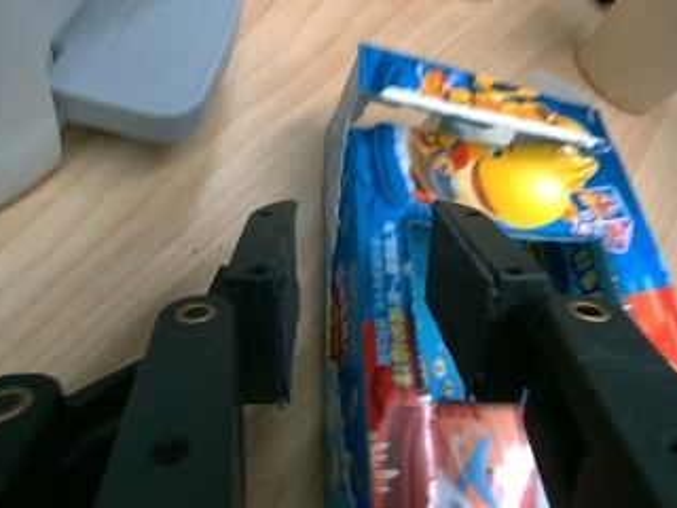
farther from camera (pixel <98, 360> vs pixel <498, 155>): Pixel <498, 155>
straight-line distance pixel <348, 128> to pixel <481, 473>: 0.099 m
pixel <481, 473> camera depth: 0.097 m
